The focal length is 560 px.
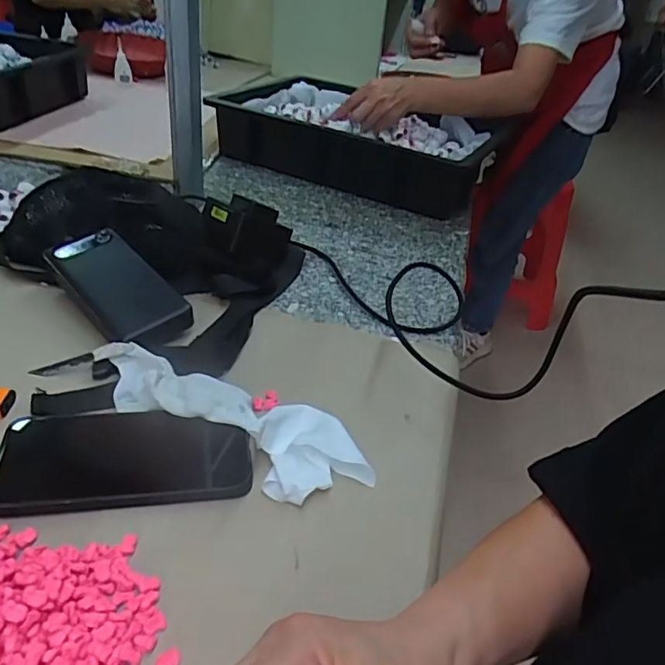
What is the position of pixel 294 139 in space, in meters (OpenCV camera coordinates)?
(-0.059, -0.297, 0.861)

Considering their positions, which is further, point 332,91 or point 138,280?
point 332,91

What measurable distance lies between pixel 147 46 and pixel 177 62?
1.109 m

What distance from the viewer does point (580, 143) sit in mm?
1375

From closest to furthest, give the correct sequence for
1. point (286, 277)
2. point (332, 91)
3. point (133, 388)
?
1. point (133, 388)
2. point (286, 277)
3. point (332, 91)

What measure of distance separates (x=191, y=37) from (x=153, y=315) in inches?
13.90

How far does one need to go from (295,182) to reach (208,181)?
0.135 m

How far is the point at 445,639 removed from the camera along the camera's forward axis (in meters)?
0.255

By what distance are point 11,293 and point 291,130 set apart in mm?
481

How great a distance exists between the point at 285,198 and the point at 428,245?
9.20 inches

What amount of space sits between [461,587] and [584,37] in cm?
112.6

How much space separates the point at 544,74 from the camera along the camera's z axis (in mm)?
1024

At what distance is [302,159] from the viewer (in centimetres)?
86.4

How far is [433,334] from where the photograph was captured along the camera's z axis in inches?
21.94

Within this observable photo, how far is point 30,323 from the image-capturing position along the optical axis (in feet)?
1.671

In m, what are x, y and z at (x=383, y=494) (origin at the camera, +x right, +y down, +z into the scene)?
(0.035, 0.113, 0.390)

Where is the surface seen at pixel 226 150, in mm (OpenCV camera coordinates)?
(-178, -306, 943)

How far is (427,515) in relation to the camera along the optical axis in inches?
15.34

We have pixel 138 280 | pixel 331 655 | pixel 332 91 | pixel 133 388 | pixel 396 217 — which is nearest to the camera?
pixel 331 655

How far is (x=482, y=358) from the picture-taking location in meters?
1.802

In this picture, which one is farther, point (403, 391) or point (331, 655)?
point (403, 391)

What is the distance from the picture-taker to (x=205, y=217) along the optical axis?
23.49 inches
